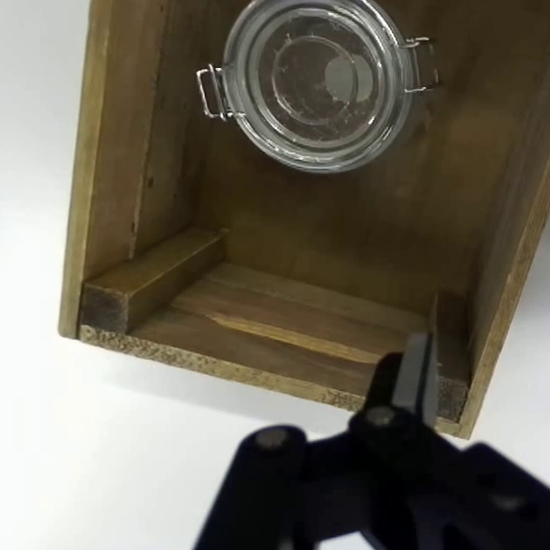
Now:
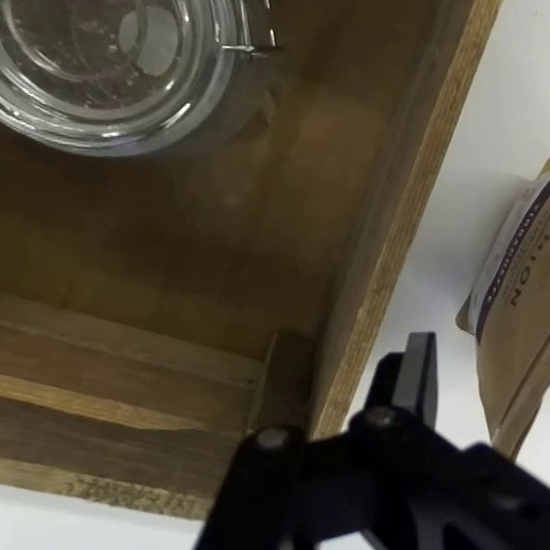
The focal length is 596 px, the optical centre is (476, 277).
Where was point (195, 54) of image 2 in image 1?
[387, 98]
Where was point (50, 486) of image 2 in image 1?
[312, 395]
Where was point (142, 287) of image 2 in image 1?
[339, 261]
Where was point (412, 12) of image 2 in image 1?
[536, 29]
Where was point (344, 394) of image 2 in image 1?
[498, 337]
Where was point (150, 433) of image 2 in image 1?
[363, 365]
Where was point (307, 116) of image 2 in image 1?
[456, 122]
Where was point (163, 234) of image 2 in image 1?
[353, 221]
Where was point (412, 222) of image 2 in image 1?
[545, 210]
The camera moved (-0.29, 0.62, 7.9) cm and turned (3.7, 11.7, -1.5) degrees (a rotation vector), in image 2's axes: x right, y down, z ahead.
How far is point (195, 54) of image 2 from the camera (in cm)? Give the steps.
Match in image 1: (387, 98)
Lens distortion: small
Without the rotation = (387, 98) rotated by (-3.7, -11.7, 1.5) degrees = (264, 127)
Shift in y = 127 - 54 = 73 px
Pixels from centre = 127 - 277 = -150 px
Depth = (focal length * move down - pixels from centre * move ahead) / shift = (596 * 0.62 - (-150) * 7.9) / 73 = (369.52 - (-1185)) / 73 = 1554.52 / 73 = 21.3 cm
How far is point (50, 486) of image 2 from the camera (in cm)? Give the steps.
Match in image 1: (312, 395)
Lens distortion: small
Without the rotation = (312, 395) rotated by (-3.7, -11.7, 1.5) degrees = (163, 441)
Shift in x = 163 - 50 = 113 px
Pixels from centre = 163 - 476 = -313 px
Depth = (focal length * move right - pixels from centre * move ahead) / shift = (596 * (-0.29) - (-313) * 7.9) / 113 = (-172.84 - (-2472.7)) / 113 = 2299.86 / 113 = 20.4 cm
